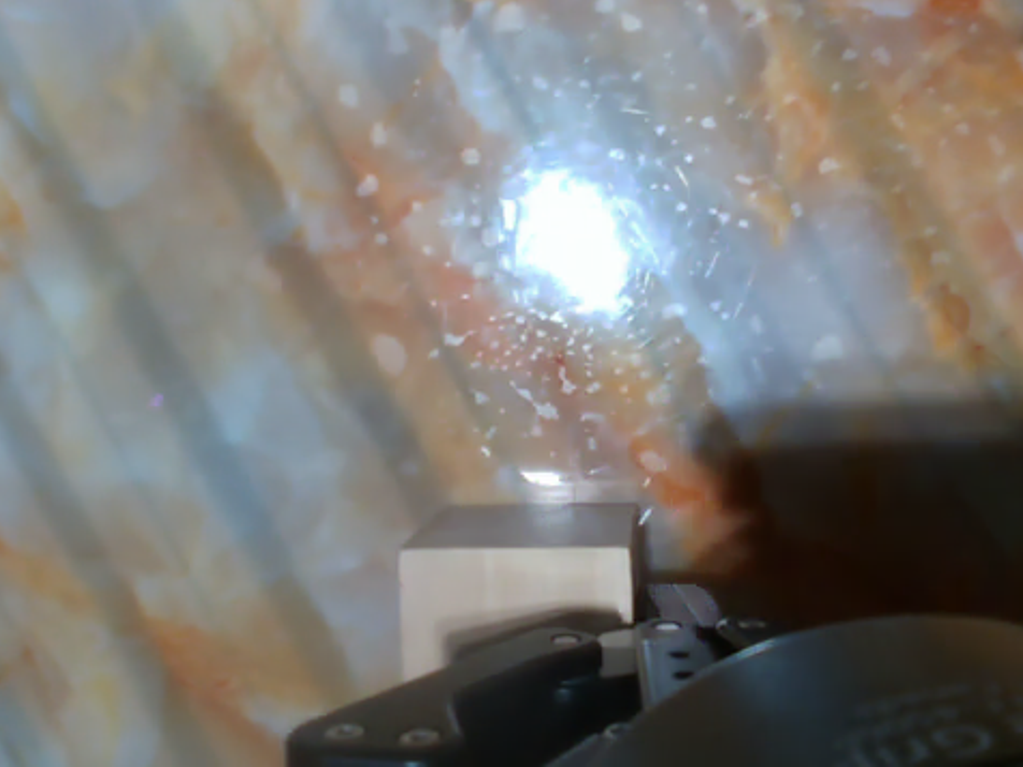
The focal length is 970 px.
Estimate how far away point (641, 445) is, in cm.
24.1
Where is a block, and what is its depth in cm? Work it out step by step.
Location: (514, 563)
Endpoints: (401, 594), (635, 584)
Size in the image = √((635 - 401)² + (594 - 584)²) = 234 px
Physical size ≈ 4.6 cm
Depth = focal length · physical size / size in the image = 970 · 4.6 / 234 = 19.1 cm
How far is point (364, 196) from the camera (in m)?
0.248
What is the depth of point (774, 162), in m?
0.233
